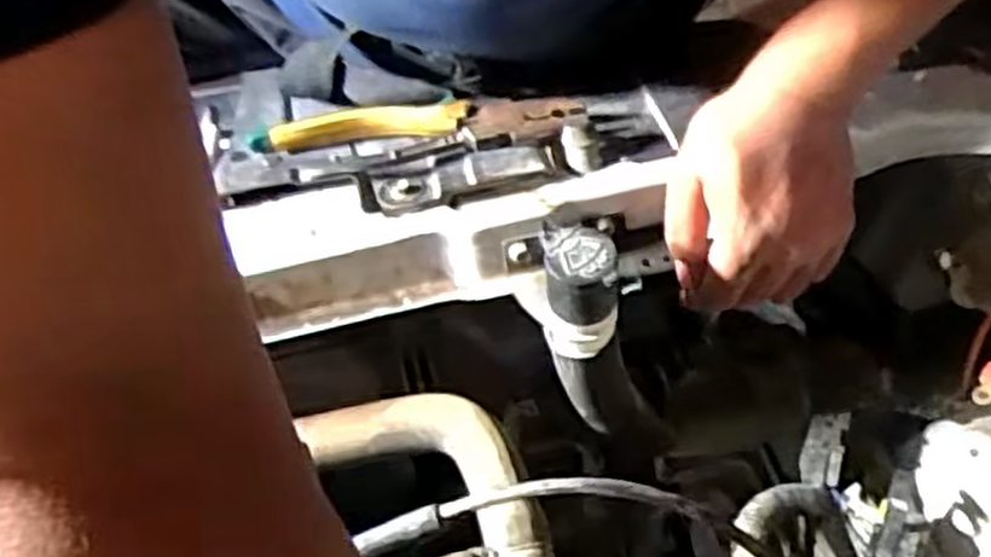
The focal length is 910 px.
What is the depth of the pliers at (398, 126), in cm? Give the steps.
Edges: (266, 132), (584, 113)
True size across the line of sight ≈ 19.4 cm
Size in the image = √((584 - 266)² + (132 - 113)²) = 319 px
Depth = focal length × true size / size in the image = 910 × 19.4 / 319 = 55.3 cm
